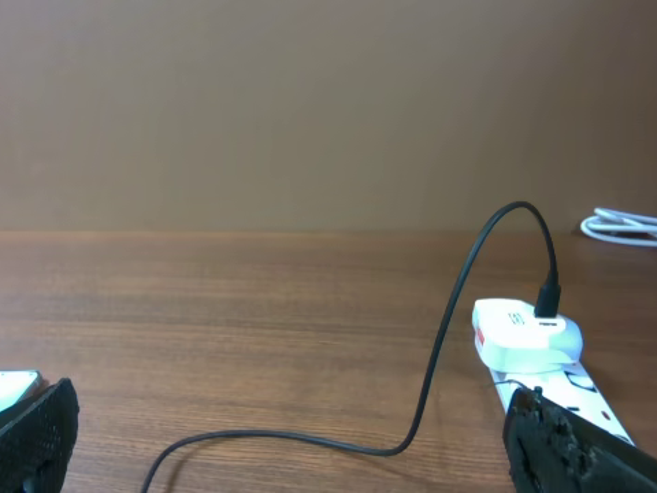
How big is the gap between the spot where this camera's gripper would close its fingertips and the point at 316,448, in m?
0.24

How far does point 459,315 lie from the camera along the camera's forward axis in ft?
1.49

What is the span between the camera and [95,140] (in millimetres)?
597

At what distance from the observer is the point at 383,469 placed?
0.29 meters

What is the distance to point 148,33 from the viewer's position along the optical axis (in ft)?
1.76

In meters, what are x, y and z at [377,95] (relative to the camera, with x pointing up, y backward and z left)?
(0.190, -0.564, -0.060)

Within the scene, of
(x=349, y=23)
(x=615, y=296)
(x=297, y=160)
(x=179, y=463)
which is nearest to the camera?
(x=179, y=463)

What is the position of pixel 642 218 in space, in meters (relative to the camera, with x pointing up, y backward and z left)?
(0.037, -0.610, -0.409)

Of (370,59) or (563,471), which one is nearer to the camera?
(563,471)

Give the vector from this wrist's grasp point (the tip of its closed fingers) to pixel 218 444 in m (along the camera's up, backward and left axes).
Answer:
(-0.105, -0.214, 0.070)

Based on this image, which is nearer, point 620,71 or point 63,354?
point 63,354

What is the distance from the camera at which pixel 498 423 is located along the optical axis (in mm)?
329

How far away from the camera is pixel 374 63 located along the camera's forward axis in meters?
0.55

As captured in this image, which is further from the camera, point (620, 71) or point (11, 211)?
point (11, 211)

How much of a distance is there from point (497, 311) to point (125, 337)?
337mm

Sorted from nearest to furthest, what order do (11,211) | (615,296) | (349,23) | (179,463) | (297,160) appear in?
1. (179,463)
2. (615,296)
3. (349,23)
4. (297,160)
5. (11,211)

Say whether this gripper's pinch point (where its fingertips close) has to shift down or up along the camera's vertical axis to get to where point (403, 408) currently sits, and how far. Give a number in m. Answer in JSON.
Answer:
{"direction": "down", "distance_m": 0.088}

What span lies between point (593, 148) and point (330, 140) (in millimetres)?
334

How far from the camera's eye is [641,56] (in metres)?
0.54

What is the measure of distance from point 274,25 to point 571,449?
554mm

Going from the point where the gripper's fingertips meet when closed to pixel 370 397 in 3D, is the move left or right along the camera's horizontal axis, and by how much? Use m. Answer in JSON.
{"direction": "right", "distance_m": 0.040}

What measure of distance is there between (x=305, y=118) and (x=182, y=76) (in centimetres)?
16.8

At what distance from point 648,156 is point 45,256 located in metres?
0.80

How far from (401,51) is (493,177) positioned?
205 mm

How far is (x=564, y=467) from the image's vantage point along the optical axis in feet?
0.26

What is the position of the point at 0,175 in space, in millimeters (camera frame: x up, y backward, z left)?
(106, -624, 493)

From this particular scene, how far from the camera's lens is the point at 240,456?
0.30m
